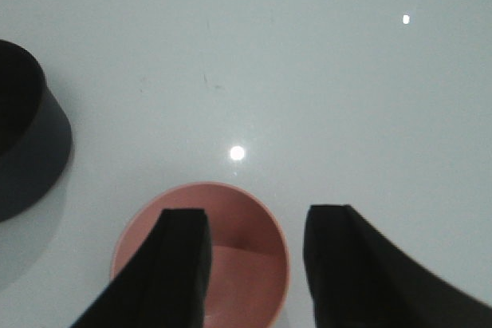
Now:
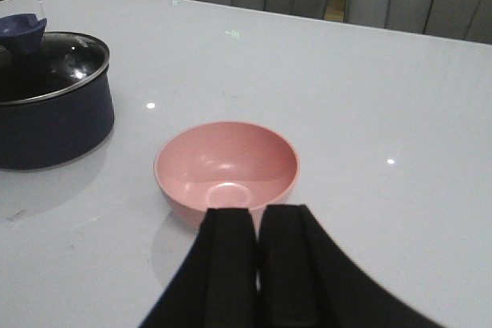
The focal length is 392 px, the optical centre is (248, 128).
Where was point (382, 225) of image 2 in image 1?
hidden
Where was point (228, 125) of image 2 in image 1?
[203, 193]
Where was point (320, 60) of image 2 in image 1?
[330, 20]
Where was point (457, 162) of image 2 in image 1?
[481, 207]
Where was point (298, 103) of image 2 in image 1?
[297, 103]
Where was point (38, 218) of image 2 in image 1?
out of view
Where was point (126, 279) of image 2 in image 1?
out of view
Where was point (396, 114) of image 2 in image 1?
[416, 122]
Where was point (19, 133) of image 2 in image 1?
out of view
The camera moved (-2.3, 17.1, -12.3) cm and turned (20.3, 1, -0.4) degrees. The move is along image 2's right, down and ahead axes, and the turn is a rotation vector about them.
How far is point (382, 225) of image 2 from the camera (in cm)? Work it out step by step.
Same point in image 1: hidden, so can't triangulate
Depth by eye ≈ 38.3 cm
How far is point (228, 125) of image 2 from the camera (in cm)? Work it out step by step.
Same point in image 1: (203, 193)
Lens distortion: small
Without the rotation = (203, 193) rotated by (-20.3, -1, 0.4) degrees = (188, 352)
Disparity in y = 352 - 125 = 227 px
Pixels from centre = 352 - 128 = 224 px
Depth = (focal length * move down - pixels from centre * move ahead) / disparity = (392 * 17.1 - 224 * (-12.3)) / 227 = (6703.2 - (-2755.2)) / 227 = 9458.4 / 227 = 41.7 cm
